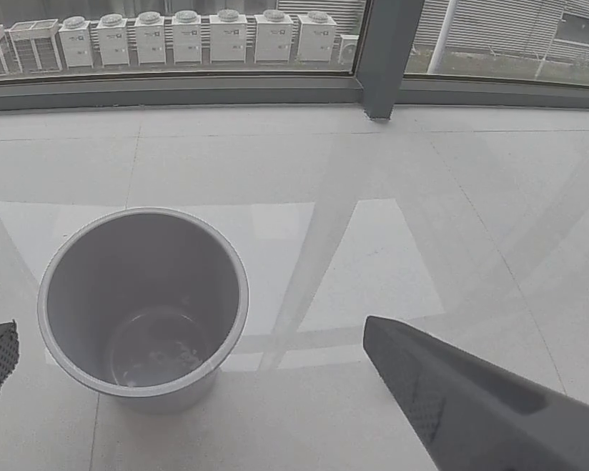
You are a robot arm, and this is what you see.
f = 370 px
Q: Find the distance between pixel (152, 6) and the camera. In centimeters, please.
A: 78.5 cm
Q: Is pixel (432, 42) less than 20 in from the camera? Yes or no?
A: no
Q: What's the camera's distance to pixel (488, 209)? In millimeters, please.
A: 875 mm
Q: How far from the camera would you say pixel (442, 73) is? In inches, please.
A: 43.7 in
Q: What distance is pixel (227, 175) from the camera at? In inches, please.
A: 32.2 in
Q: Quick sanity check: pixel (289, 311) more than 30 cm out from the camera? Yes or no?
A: yes
